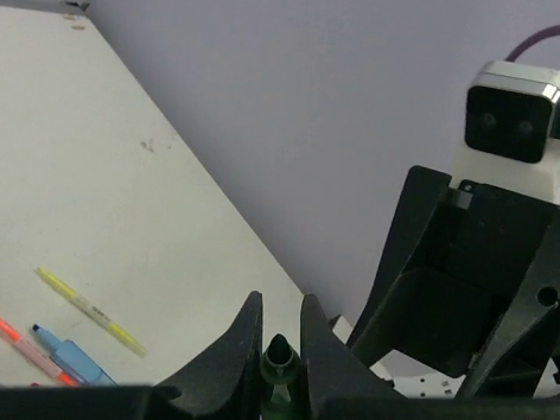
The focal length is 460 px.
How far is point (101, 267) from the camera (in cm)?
53.6
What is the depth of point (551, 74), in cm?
21.8
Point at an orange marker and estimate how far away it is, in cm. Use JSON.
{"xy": [24, 347], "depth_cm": 41.6}
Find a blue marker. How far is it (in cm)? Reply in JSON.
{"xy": [67, 355], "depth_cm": 43.7}
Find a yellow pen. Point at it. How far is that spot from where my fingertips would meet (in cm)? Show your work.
Where the fingertips would meet: pixel (281, 323), depth ≈ 14.8 cm
Yellow pen: pixel (48, 278), depth ≈ 47.2 cm
Forward = object depth − fingertip depth = 47.2 − 14.8 = 32.4 cm
Right of the fingertips ≈ -25.8 cm
Down from the fingertips ≈ 0.8 cm
Distance = √(forward² + right² + down²) = √(32.4² + (-25.8)² + 0.8²) = 41.4 cm
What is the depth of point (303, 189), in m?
0.823
